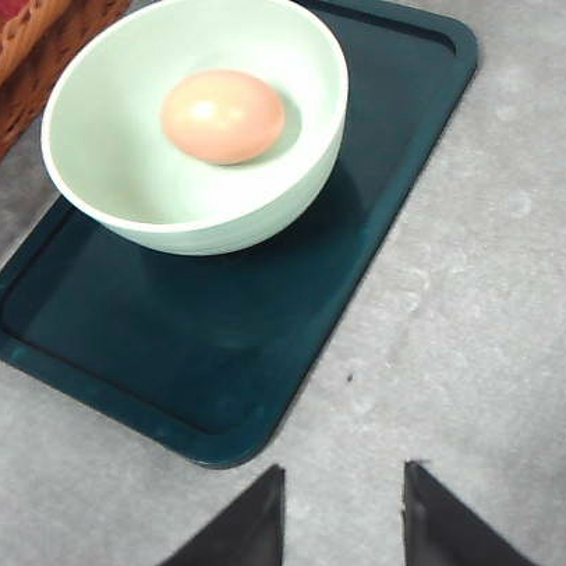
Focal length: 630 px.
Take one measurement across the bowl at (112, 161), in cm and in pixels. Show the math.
Actual size ≈ 12.5 cm
Edge pixels: (42, 127), (343, 127)
Apparent size = 343 − 42 = 301 px
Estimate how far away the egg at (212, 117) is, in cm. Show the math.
Actual size ≈ 5.8 cm
Edge pixels: (161, 117), (283, 117)
Apparent size = 283 − 161 = 122 px
Depth = focal length × actual size ÷ apparent size = 630 × 5.8 ÷ 122 = 30.0 cm
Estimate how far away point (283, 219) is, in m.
0.271
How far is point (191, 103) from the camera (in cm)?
29.4
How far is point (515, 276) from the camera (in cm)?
28.9
